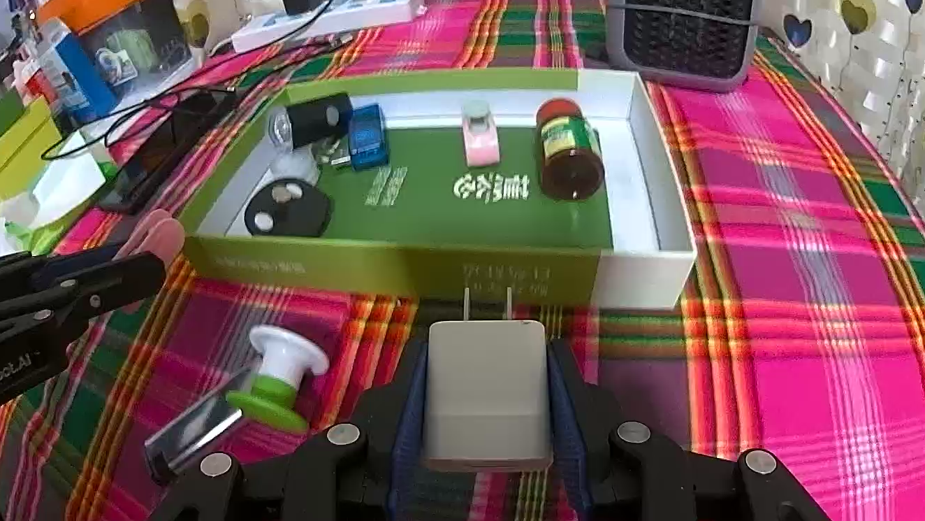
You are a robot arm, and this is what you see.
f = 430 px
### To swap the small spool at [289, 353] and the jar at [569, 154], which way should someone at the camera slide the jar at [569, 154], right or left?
left

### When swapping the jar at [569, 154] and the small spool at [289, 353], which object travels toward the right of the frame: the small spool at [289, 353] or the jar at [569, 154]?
the small spool

